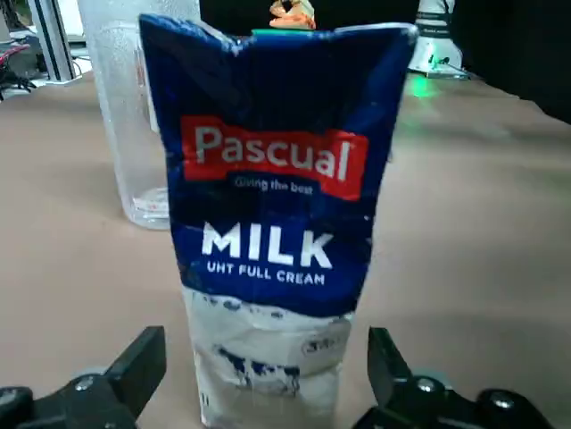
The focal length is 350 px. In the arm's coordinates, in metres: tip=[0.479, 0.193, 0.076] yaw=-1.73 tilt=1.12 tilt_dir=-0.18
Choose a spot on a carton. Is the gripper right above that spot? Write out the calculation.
Carton: at (272, 224)
Spot straight below the gripper: (266, 419)
Offset right in the image ~ 0.001 m
Offset up in the image ~ -0.009 m (measured parallel to the ground, though from here the point appears above the landing spot)
Image right, in the arm's axes = (cos(yaw), sin(yaw)) = (cos(-1.73), sin(-1.73)) = (-0.159, -0.987)
Image up, in the arm's axes = (-sin(yaw), cos(yaw)) = (0.987, -0.159)
Move = offset right * image right + offset up * image up = 0.001 * (-0.159, -0.987) + (-0.009) * (0.987, -0.159) = (-0.009, 0.000) m
Target = tip + move = (0.479, 0.193) + (-0.009, 0.000) = (0.470, 0.193) m
Distance to move = sqrt((-0.009)**2 + 0.000**2) = 0.009 m
Lined up (within 0.02 m)? 0.009 < 0.02, so yes
